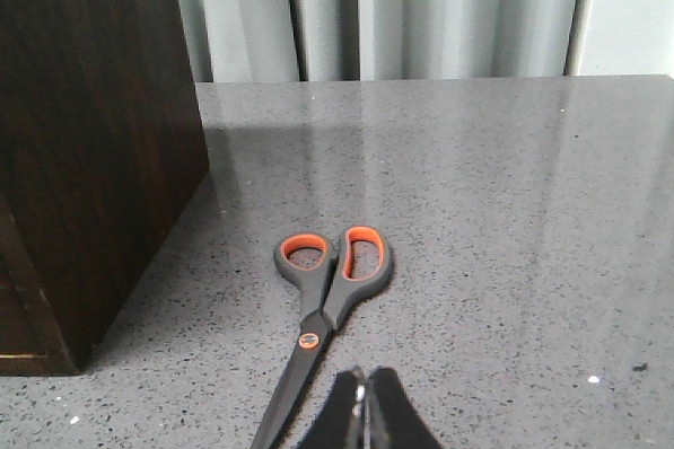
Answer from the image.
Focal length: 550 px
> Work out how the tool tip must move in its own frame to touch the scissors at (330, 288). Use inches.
Left: 0.8 inches, down: 2.6 inches, forward: 8.4 inches.
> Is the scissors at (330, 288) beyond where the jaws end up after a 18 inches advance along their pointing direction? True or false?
False.
